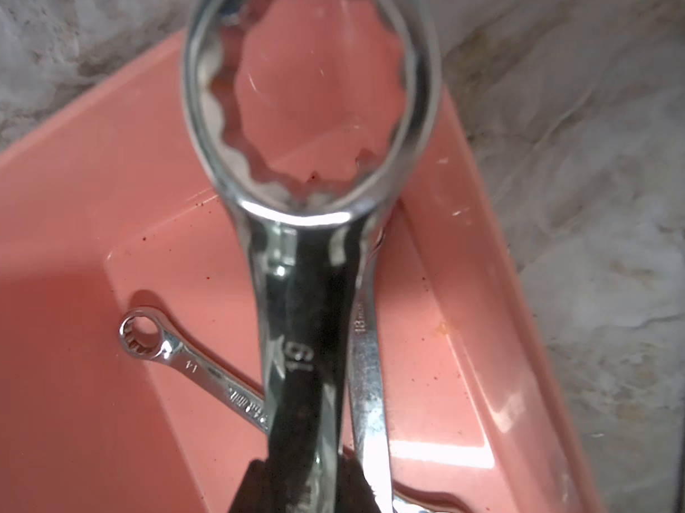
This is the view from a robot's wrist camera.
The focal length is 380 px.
[request] Looking at this photo, what's the depth of the spot at [562, 297]?
[reply] About 5.9 inches.
[request] Looking at this photo, what's the depth of the spot at [20, 244]?
[reply] About 4.5 inches.
[request] Looking at this photo, what's the depth of the spot at [110, 381]?
[reply] About 5.6 inches.
[request] Looking at this photo, what's the depth of the spot at [684, 266]?
[reply] About 5.7 inches.
[request] Looking at this photo, what's the depth of the spot at [489, 416]?
[reply] About 6.0 inches.
